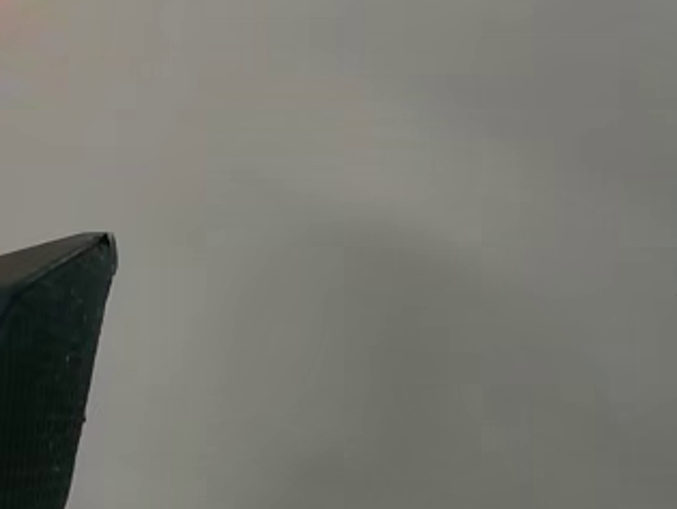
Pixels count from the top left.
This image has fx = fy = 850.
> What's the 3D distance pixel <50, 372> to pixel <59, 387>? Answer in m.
0.003
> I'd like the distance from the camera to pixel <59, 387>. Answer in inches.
3.2
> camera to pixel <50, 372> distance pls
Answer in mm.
80
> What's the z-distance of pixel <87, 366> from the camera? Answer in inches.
3.6
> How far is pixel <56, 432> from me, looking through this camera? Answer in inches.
3.2
